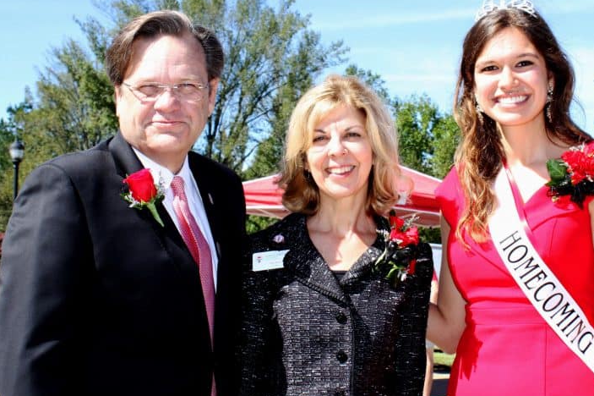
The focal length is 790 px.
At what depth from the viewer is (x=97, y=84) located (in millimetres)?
29996

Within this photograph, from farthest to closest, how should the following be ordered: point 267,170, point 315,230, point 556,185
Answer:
point 267,170 > point 315,230 > point 556,185

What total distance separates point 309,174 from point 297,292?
52 cm

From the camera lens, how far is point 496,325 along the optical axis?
261 cm

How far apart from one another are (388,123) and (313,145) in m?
0.30

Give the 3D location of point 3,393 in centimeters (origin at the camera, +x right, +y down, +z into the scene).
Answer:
(-79, 53, 221)

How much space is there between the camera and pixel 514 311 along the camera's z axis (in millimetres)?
2600

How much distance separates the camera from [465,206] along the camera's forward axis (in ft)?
9.31

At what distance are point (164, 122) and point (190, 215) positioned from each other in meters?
0.32

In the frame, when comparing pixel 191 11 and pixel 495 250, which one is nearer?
pixel 495 250

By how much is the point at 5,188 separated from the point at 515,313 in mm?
49814

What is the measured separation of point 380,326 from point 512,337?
1.46 ft

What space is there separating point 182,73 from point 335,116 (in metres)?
0.61

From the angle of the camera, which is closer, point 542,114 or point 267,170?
point 542,114

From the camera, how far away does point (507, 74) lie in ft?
8.85

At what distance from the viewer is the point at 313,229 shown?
304cm

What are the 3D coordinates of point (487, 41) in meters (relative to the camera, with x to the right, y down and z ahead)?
(0.67, -0.55, 2.77)

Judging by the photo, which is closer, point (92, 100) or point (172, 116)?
point (172, 116)

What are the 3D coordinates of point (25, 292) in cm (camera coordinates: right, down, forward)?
(-74, 26, 221)

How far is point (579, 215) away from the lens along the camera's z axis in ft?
8.31

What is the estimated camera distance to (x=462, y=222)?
2802 millimetres

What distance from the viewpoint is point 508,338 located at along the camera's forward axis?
8.47 ft

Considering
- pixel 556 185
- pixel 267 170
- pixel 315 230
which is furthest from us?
pixel 267 170
